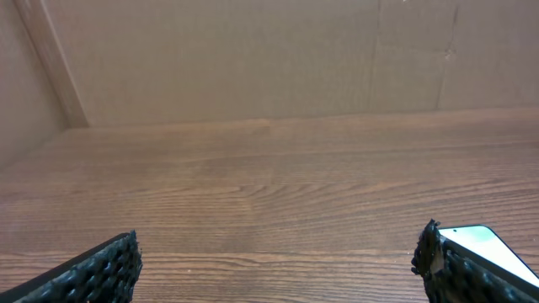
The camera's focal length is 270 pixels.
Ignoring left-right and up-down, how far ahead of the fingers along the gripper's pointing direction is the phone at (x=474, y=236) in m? ~0.147 m
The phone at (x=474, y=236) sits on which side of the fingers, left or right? right
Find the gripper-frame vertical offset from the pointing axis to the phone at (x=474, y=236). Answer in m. down 0.134 m
